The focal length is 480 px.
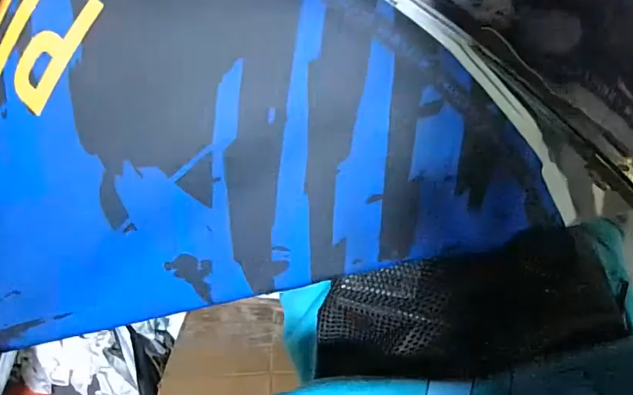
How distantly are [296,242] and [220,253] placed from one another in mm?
32

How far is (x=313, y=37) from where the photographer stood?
0.509 ft

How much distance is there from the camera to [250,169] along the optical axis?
172 millimetres

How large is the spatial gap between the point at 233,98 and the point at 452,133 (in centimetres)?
8.1

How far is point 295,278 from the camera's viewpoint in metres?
0.197

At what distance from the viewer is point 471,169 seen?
0.587 feet

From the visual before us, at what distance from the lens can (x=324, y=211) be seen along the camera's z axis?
0.183 metres

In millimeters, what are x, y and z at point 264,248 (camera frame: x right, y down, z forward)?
(-21, 20, 190)

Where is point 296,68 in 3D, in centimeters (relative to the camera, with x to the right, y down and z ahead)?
(-0.8, -4.4, 15.8)

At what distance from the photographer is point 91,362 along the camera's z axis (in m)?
1.086

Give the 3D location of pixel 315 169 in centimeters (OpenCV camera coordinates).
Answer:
(-0.1, -1.0, 17.5)

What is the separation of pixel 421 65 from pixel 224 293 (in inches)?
4.77

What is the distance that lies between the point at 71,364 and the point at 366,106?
1.238 m

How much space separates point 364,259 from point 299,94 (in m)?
0.075

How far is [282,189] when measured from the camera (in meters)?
0.177

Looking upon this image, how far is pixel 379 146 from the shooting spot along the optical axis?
0.563 ft

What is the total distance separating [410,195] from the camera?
181 mm
